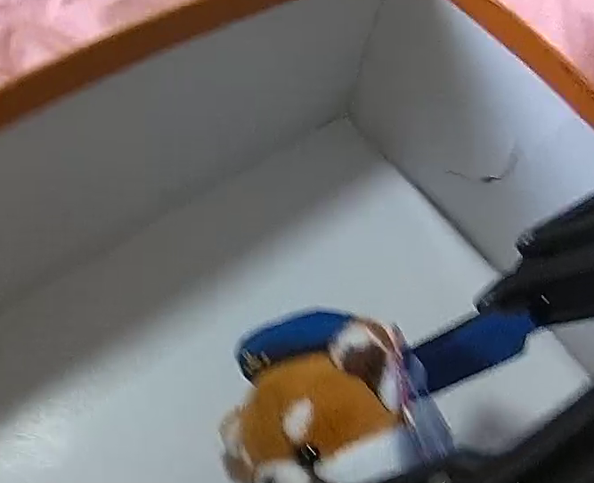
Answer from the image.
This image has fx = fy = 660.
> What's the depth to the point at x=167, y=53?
207 mm
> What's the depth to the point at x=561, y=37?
377 mm
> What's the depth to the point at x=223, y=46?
228 mm
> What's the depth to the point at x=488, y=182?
299 mm
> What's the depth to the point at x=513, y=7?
405 mm
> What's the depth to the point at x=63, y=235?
240 mm
